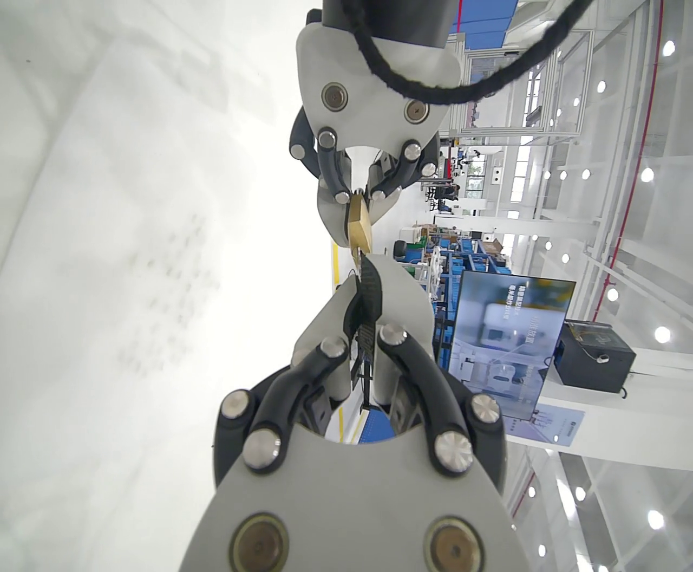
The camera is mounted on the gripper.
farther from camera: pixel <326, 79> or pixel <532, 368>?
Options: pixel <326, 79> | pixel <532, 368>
pixel <532, 368>
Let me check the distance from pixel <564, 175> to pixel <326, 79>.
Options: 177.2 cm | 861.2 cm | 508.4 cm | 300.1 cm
861.2 cm
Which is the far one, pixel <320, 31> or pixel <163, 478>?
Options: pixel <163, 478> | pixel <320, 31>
pixel <163, 478>
